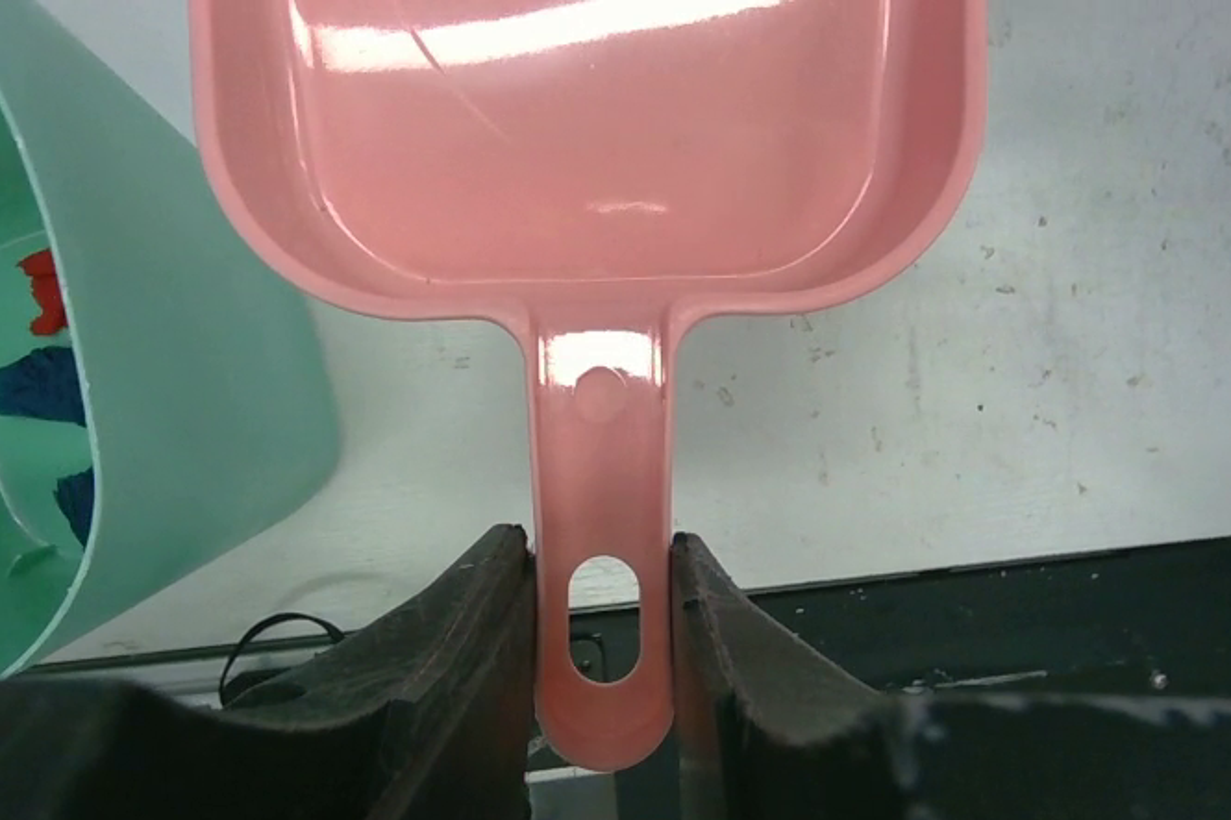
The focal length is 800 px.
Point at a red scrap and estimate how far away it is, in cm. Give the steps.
Position in the image: (47, 319)
Endpoints: (35, 255), (50, 335)
Apparent size = √((50 - 35)² + (335 - 255)²) = 81 px
Actual size ≈ 4.0 cm
Distance from the camera = focal length · actual size / apparent size = 800 · 4.0 / 81 = 39.5 cm
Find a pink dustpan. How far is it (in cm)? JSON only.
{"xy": [585, 171], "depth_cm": 15.0}
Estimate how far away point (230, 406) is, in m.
0.265
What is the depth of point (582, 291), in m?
0.138
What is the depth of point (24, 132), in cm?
16.4
